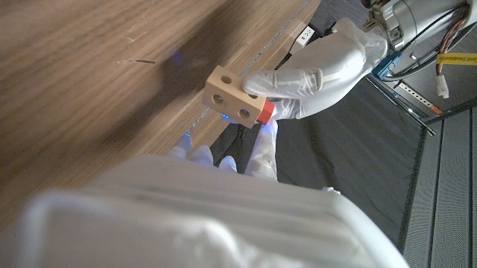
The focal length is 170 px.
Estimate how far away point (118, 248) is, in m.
0.05
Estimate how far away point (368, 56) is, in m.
0.18
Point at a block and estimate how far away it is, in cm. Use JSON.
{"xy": [224, 92], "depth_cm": 16.1}
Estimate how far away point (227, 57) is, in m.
0.29
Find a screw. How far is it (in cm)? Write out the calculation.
Position in the image: (266, 112)
Edge pixels: (261, 123), (270, 103)
Apparent span = √((270 - 261)² + (123 - 103)²) = 22 px
True span ≈ 2.2 cm
Distance from the camera = focal length × true span / apparent span = 170 × 2.2 / 22 = 17.0 cm
